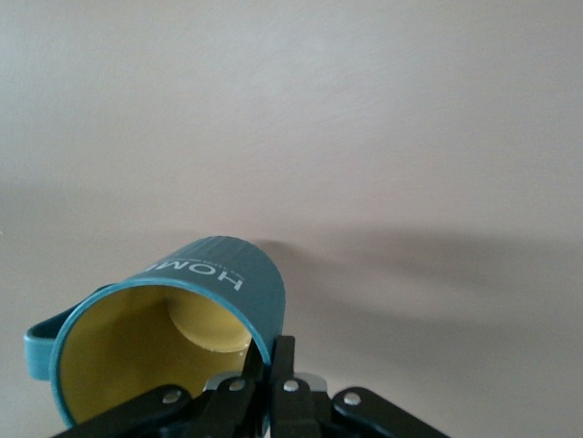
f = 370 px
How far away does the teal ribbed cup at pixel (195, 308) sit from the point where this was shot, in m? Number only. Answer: 0.22
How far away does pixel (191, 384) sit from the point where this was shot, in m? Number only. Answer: 0.19
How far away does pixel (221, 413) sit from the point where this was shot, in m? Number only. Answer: 0.10
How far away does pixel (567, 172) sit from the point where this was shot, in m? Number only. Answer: 0.22
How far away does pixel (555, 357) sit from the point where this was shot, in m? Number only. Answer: 0.24
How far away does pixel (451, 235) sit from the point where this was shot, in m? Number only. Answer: 0.24
